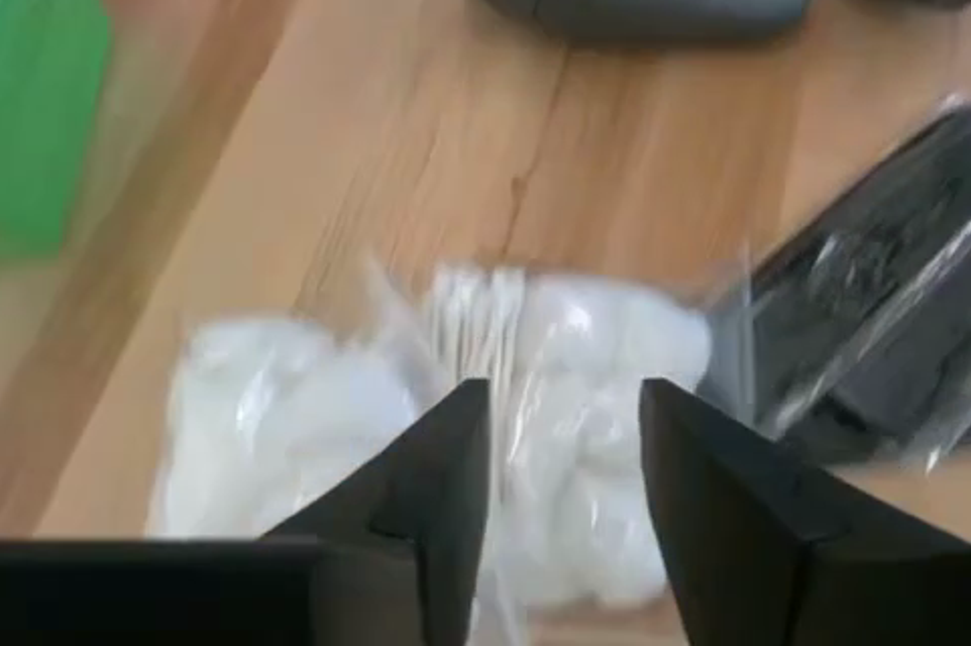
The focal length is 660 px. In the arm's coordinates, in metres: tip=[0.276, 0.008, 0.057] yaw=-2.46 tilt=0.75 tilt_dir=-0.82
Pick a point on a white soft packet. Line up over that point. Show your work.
White soft packet: pixel (556, 428)
Spot straight below the gripper: (573, 449)
Offset right in the picture ≈ -0.004 m
Offset up in the picture ≈ 0.005 m
Picture right, in the arm's axes = (cos(yaw), sin(yaw)) = (cos(-2.46), sin(-2.46)) = (-0.777, -0.630)
Picture up, in the arm's axes = (-sin(yaw), cos(yaw)) = (0.630, -0.777)
Move = offset right · picture right + offset up · picture up = -0.004 · (-0.777, -0.630) + 0.005 · (0.630, -0.777) = (0.006, -0.001) m
Goal = tip + move = (0.276, 0.008) + (0.006, -0.001) = (0.282, 0.007) m
Length of the move = √(0.006² + (-0.001)²) = 0.006 m
Lined up to begin with (within 0.02 m)? 0.006 < 0.02, so yes
